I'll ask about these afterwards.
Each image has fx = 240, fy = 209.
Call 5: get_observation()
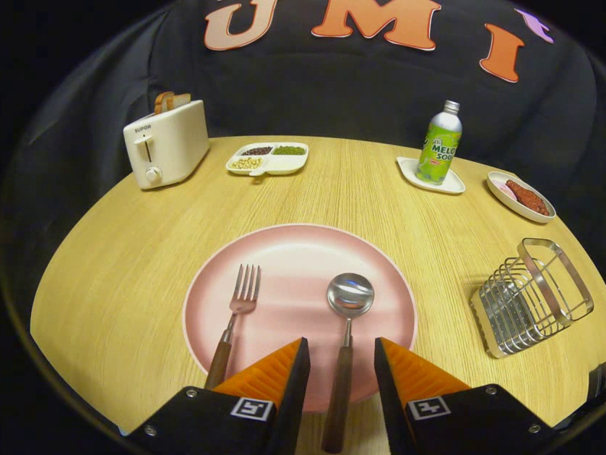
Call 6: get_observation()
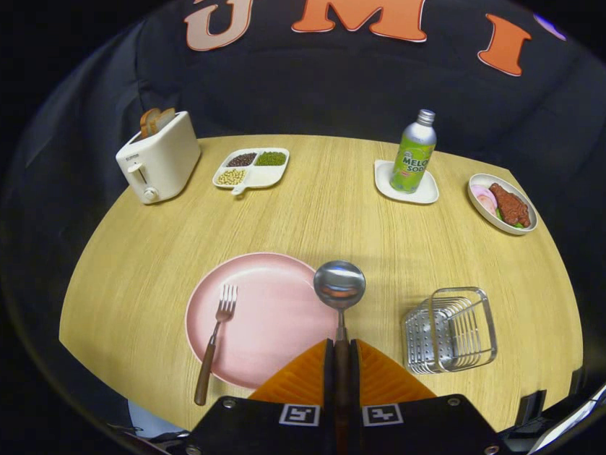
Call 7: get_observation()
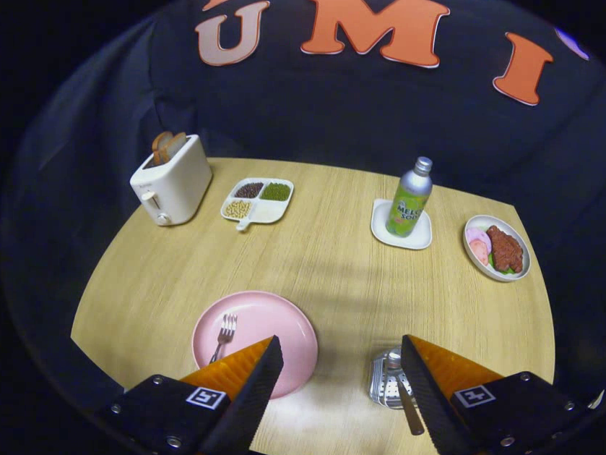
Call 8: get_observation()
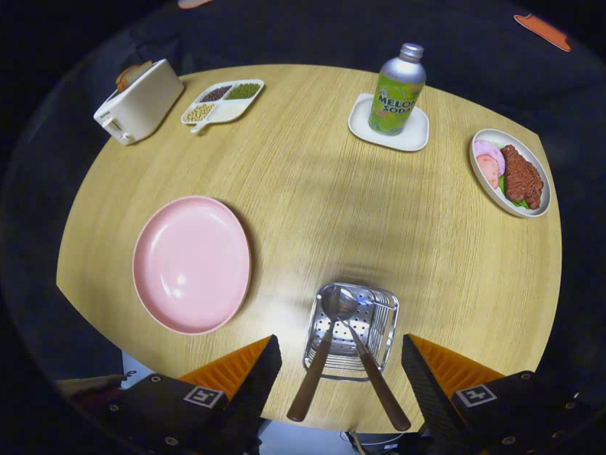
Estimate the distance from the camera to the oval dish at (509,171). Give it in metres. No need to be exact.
Maybe 0.28 m.
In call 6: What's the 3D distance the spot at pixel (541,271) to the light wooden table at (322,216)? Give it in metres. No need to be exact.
They're about 0.46 m apart.
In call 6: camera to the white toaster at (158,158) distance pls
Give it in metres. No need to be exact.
Depth: 0.38 m.
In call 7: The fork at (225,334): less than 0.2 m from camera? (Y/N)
N
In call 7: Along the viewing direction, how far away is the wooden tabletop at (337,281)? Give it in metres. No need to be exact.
0.40 m, roughly.
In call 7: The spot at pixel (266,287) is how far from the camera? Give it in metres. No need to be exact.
Its depth is about 0.40 m.
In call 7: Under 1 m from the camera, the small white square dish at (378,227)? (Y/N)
Y
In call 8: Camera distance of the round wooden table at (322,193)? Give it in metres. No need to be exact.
Depth: 0.33 m.
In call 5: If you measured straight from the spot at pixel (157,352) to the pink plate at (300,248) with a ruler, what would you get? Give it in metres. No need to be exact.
Approximately 0.20 m.
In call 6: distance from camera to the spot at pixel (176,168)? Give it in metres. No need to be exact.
0.44 m from the camera.
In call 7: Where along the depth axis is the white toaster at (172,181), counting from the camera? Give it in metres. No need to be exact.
The white toaster at (172,181) sits about 0.43 m away.
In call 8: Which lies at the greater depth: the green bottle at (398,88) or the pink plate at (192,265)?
I'd go with the pink plate.
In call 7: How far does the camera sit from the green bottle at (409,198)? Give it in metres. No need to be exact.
Estimated at 0.37 m.
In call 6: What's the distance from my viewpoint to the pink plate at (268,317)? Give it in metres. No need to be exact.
Looks like 0.28 m.
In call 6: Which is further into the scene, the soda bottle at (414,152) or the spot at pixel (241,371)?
The soda bottle at (414,152), I'd say.
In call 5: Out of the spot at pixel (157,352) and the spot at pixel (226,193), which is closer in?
The nearer one is the spot at pixel (157,352).
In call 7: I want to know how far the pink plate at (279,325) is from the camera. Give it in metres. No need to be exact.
The camera is 0.34 m from the pink plate at (279,325).
